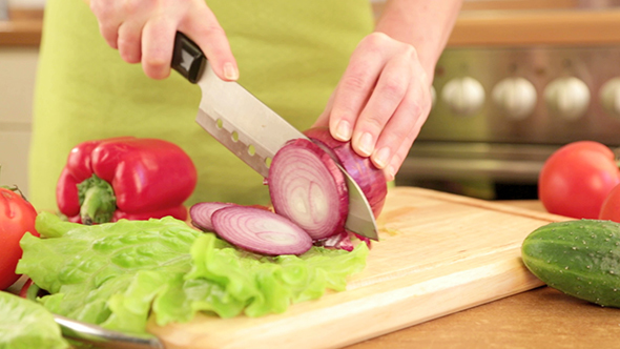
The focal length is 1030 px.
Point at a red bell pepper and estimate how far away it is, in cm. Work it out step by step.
Location: (125, 181)
Edges: (57, 186), (197, 175)
Size in the image = √((197 - 57)² + (186 - 175)²) = 140 px
Real size ≈ 11.5 cm
Distance = focal length × real size / size in the image = 1030 × 11.5 / 140 = 84.6 cm
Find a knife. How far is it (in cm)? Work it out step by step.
Location: (251, 125)
Edges: (173, 58), (377, 237)
Size in the image = √((377 - 173)² + (237 - 58)²) = 271 px
Real size ≈ 20.2 cm
Distance = focal length × real size / size in the image = 1030 × 20.2 / 271 = 76.8 cm
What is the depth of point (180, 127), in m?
0.949
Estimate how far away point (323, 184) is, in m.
0.714
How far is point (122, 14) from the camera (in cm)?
76.2
